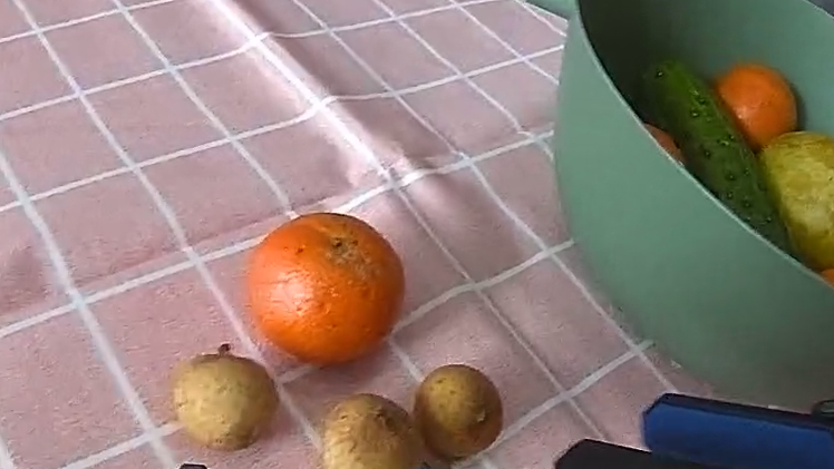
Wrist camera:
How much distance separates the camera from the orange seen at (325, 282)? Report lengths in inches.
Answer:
It's 8.6in away.
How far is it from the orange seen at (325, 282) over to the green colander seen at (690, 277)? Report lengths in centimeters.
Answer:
Estimated: 10.3cm.
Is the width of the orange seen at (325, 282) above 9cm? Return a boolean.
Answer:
false
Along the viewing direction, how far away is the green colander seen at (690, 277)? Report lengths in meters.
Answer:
0.218m.
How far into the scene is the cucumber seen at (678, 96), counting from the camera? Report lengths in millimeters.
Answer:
Approximately 293mm.
